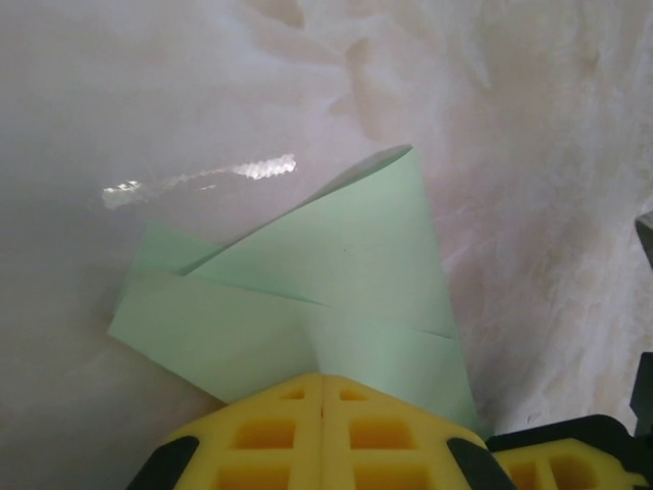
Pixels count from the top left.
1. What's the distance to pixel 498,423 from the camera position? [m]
About 0.157 meters.
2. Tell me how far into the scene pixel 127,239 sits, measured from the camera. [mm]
Its depth is about 66 millimeters.
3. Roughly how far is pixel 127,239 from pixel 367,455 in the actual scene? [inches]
That's roughly 2.0 inches.
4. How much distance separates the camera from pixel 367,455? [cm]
Around 6.0 centimeters.
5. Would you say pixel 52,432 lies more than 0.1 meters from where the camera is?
no
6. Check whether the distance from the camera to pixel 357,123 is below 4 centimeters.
no
